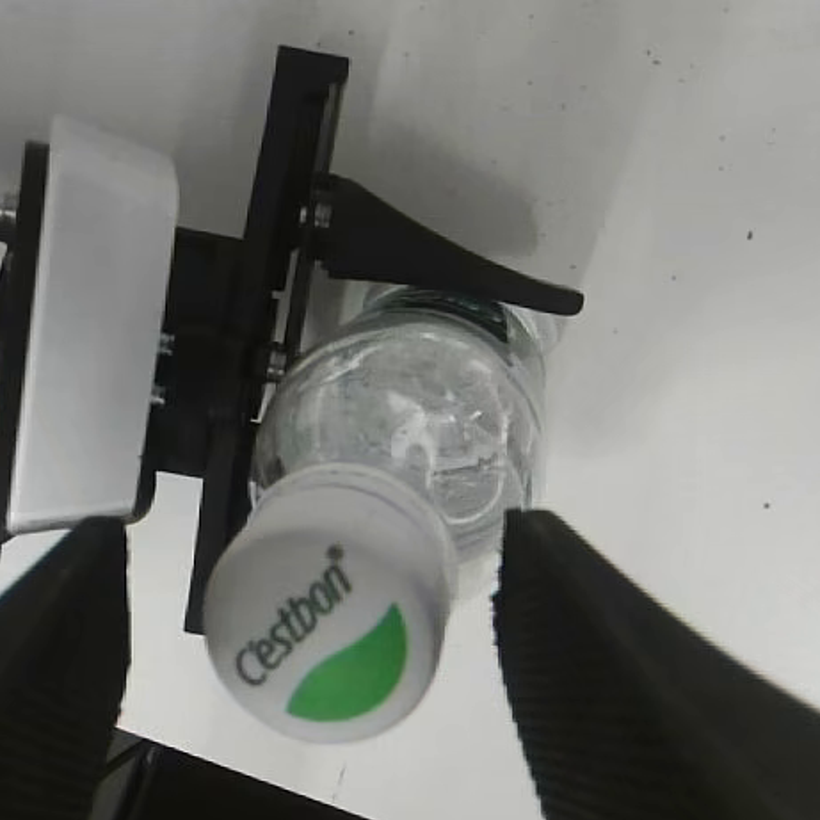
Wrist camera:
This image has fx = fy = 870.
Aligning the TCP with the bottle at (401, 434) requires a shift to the right.
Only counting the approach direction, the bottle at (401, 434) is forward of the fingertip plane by 3.3 cm.
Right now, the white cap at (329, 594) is 1.5 cm from the gripper tips.
